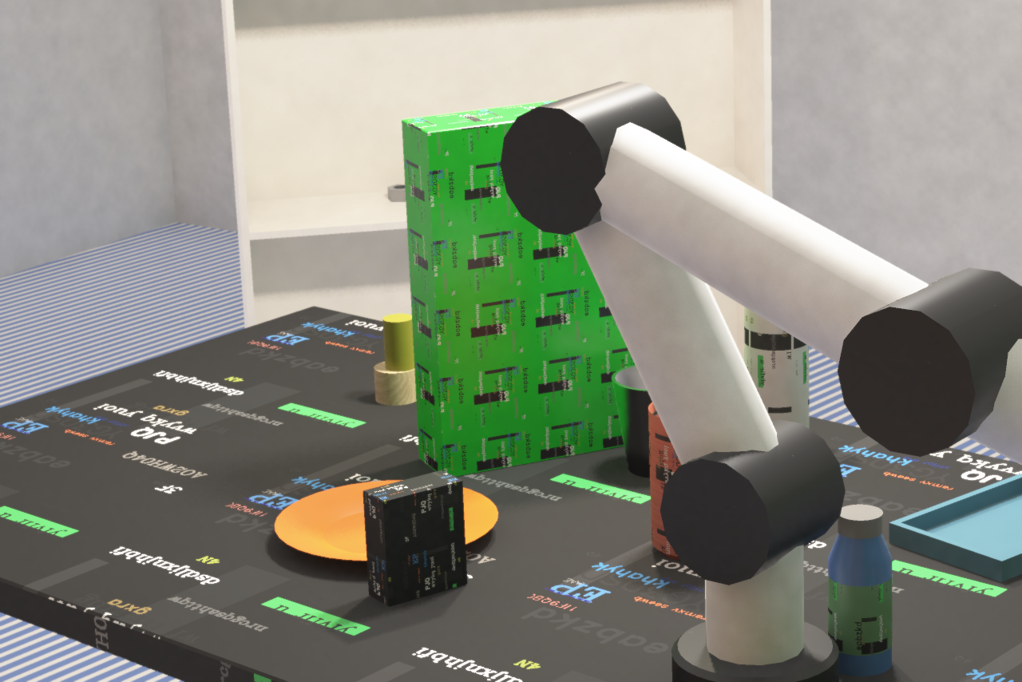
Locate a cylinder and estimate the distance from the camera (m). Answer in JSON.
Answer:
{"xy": [394, 386], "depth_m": 2.274}

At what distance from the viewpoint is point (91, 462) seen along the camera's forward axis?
2162 millimetres

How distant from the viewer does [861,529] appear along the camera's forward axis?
1665 mm

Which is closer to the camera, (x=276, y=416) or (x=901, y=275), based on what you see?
(x=901, y=275)

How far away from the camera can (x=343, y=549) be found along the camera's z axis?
6.352 ft

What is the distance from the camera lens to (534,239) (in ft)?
6.776

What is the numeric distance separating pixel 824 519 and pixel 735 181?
0.242 m

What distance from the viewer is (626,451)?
2.083 m

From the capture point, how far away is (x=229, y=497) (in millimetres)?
2066

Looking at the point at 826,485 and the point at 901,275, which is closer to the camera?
the point at 901,275

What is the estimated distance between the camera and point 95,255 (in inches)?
228.18

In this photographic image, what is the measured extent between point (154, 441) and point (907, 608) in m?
0.730

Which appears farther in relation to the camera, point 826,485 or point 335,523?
point 335,523

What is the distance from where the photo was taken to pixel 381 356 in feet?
7.955

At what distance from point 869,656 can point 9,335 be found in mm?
3743

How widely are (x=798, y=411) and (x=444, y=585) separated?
391 millimetres

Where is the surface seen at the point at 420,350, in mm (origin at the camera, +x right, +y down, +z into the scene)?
(-75, 8, 2096)

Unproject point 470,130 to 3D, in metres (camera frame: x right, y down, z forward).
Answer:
(-0.032, -0.168, 2.018)
